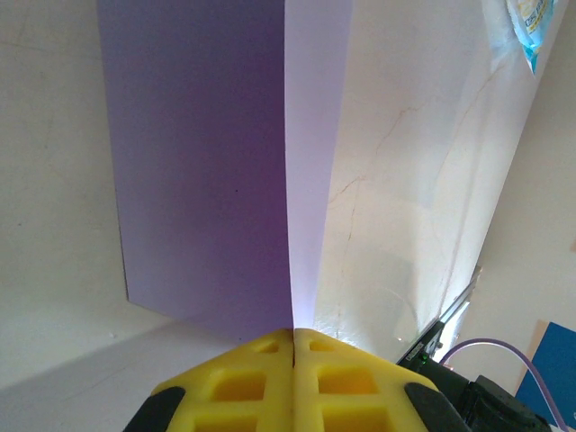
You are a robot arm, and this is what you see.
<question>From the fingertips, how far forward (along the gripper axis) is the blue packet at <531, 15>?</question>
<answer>~253 mm</answer>
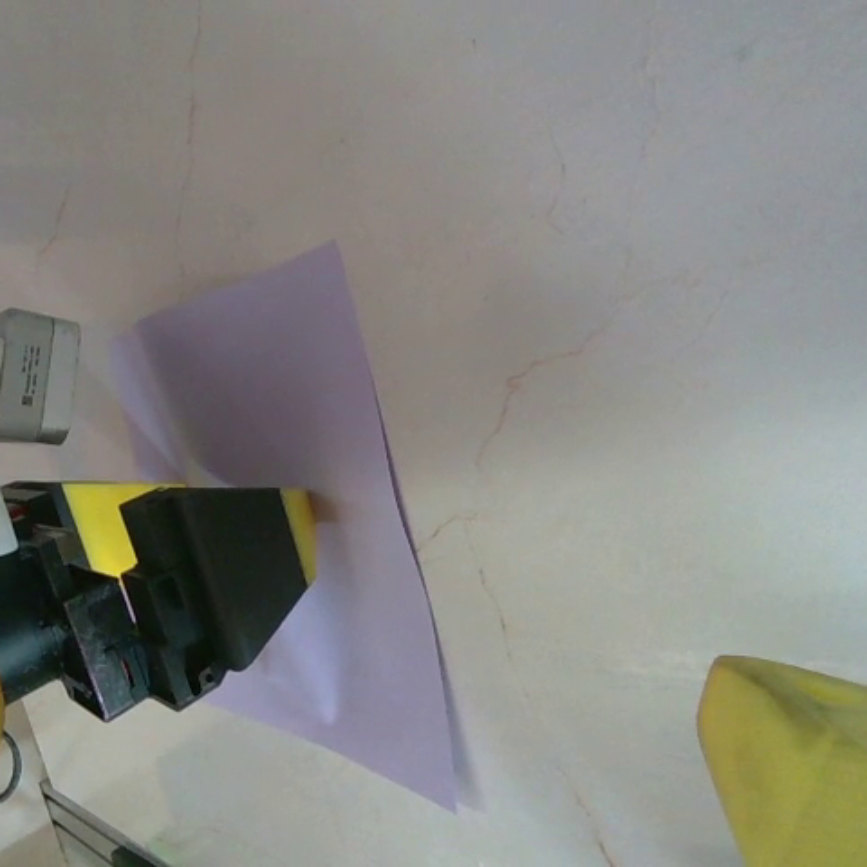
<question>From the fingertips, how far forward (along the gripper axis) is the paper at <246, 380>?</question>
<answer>~193 mm</answer>
